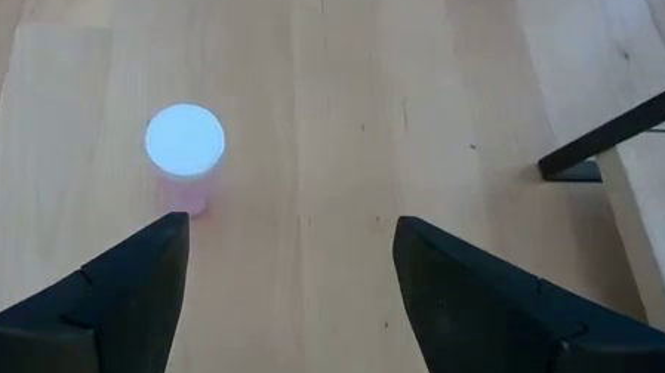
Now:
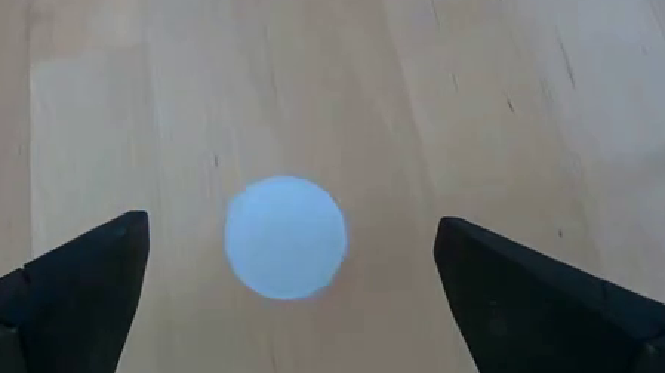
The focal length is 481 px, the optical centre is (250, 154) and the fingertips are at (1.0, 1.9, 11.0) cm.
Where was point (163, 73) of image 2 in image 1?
[122, 56]
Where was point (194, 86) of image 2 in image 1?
[144, 72]
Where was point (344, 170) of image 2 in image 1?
[240, 156]
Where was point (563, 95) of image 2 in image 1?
[398, 130]
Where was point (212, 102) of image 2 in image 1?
[154, 88]
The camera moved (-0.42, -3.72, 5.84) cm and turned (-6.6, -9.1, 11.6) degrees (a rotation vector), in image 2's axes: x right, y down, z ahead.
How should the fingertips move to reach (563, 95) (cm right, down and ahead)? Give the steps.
In image 1: (398, 130)
Lens distortion: small
With the camera's turn undone = (398, 130) rotated by (6.6, 9.1, -11.6) degrees = (475, 31)
Disparity in x = 475 − 563 = -88 px
Pixels from centre = 475 − 250 = 225 px
Depth = (focal length × move right − pixels from centre × move ahead) ÷ disparity = (481 × (-0.42) − 225 × 5.84) ÷ (-88) = (-202.02 − 1314) ÷ (-88) = -1516.02 ÷ (-88) = 17.2 cm
Right of the camera = (x − centre x) × depth ÷ focal length = (563 − 250) × 17.2 ÷ 481 = 11.2 cm
Down from the camera = (y − centre y) × depth ÷ focal length = (95 − 154) × 17.2 ÷ 481 = -2.1 cm
From the fingertips = (right, down, depth) − fingertips = (11.2, -2.1, 17.2) − (1.0, 1.9, 11.0) = (10.2, -4.0, 6.2) cm
Would closing now pinch that exact spot? no
